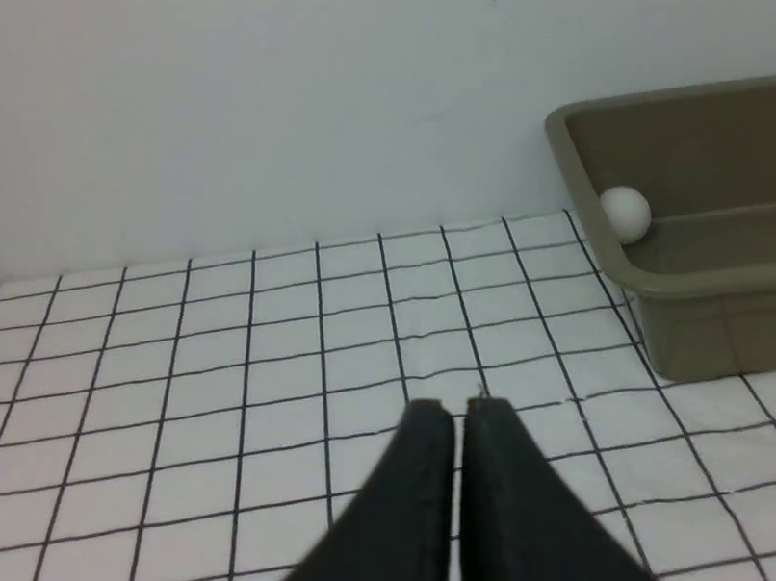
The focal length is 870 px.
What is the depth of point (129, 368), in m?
0.561
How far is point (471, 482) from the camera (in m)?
0.102
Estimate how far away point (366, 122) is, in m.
0.621
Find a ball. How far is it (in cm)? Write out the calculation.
Location: (626, 207)
Opposite edges: (615, 186), (641, 237)
Span in the image = √((641 − 615)² + (237 − 186)²) = 57 px
Real span ≈ 3.9 cm
Distance = focal length × real span / span in the image = 870 × 3.9 / 57 = 59.5 cm
